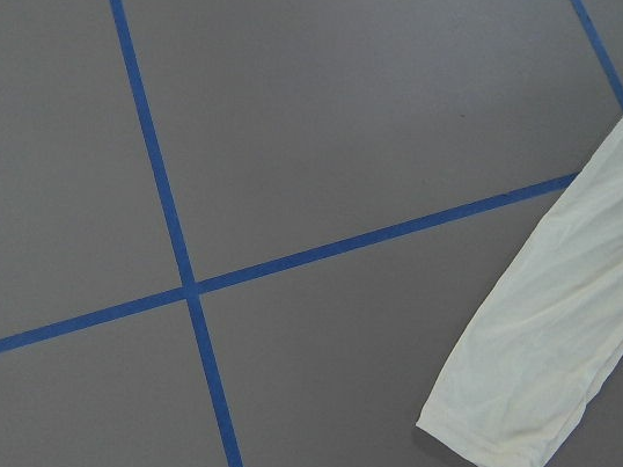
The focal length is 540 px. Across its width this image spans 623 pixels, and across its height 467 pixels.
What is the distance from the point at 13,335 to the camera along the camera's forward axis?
39.5cm

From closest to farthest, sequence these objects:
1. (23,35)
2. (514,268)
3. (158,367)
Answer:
(158,367) < (514,268) < (23,35)

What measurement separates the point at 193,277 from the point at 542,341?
0.273 metres

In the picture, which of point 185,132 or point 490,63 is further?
point 490,63

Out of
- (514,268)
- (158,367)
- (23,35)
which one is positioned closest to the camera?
(158,367)

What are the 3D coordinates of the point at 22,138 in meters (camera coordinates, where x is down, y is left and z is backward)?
(-0.077, 0.235, -0.435)

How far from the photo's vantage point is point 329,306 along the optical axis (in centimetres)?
41.6

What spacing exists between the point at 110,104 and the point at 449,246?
0.990ft

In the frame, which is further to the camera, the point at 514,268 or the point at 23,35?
the point at 23,35

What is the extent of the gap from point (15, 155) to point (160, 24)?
0.539 ft

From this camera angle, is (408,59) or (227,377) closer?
(227,377)

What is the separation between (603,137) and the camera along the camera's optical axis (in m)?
0.468

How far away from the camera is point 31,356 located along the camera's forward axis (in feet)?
1.287

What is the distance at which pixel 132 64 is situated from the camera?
1.502 feet

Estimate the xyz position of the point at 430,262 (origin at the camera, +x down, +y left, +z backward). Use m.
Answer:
(0.023, -0.094, -0.430)

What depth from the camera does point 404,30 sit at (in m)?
0.482

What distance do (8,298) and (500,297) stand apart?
1.238ft

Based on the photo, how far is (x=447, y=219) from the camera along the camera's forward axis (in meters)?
0.440

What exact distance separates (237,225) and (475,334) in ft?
0.664

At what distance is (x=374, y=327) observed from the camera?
414 millimetres

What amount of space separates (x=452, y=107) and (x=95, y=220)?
1.015ft

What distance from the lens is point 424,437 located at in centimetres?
39.6

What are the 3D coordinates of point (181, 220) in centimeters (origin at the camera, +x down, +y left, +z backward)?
(-1.0, 10.3, -42.6)
